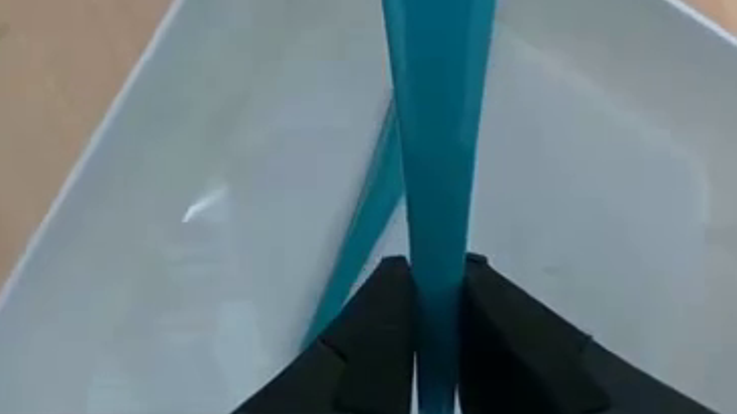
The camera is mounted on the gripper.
Range to the spot at pixel (227, 35)? approx. 15.4 cm
I want to know how far the spot at pixel (231, 281) is from the camera. approx. 15.7 cm
How much distance lies between the spot at pixel (190, 211) and the spot at pixel (103, 11), point to point? approx. 5.2 cm
Depth estimate for the spot at pixel (299, 23), please. approx. 15.5 cm
The spot at pixel (114, 340) — depth? approx. 15.5 cm
What's the depth of the spot at pixel (190, 211) in this frame? approx. 15.5 cm
What is the Euclidean distance between the spot at pixel (390, 83) and the spot at pixel (114, 340)? approx. 8.9 cm
